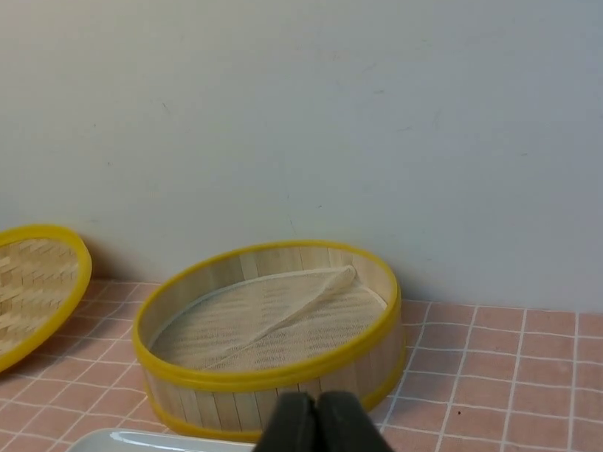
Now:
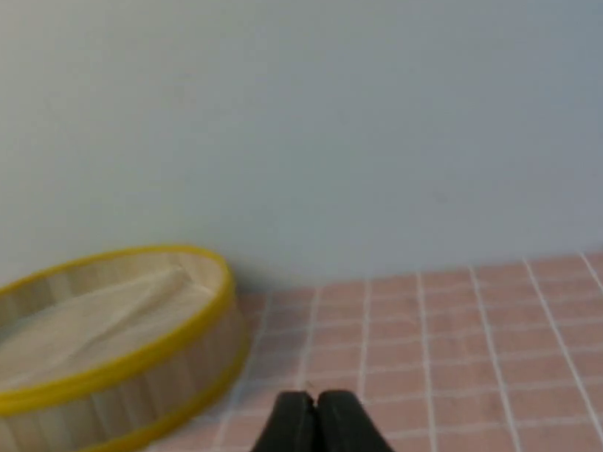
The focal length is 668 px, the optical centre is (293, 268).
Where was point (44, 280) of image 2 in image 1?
[237, 258]
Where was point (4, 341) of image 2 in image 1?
[202, 309]
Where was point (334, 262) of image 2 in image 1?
[497, 288]
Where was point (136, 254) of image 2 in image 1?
[317, 249]
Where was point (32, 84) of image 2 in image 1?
[253, 93]
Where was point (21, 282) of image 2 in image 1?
[220, 259]
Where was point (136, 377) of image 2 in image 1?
[315, 382]
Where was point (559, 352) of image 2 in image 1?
out of view
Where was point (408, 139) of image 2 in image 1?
[593, 192]
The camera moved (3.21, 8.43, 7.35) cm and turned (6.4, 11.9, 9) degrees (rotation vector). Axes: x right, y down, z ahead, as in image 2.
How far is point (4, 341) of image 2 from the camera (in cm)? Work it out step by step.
Match in image 1: (202, 309)
Lens distortion: small
Corrected for the turn = (202, 309) rotated by (-6.4, -11.9, -9) degrees = (67, 415)
Shift in y = 415 - 341 = 74 px
Pixels from centre = 415 - 268 = 147 px
Depth = (focal length * move down - pixels from centre * move ahead) / shift = (668 * 8.43 - 147 * 7.35) / 74 = (5631.24 - 1080.45) / 74 = 4550.79 / 74 = 61.5 cm
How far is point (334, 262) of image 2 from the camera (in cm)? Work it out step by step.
Match in image 1: (497, 288)
Lens distortion: small
Corrected for the turn = (497, 288) rotated by (-6.4, -11.9, -9) degrees = (360, 340)
Shift in y = 340 - 262 = 78 px
Pixels from centre = 340 - 268 = 72 px
Depth = (focal length * move down - pixels from centre * move ahead) / shift = (668 * 8.43 - 72 * 7.35) / 78 = (5631.24 - 529.2) / 78 = 5102.04 / 78 = 65.4 cm
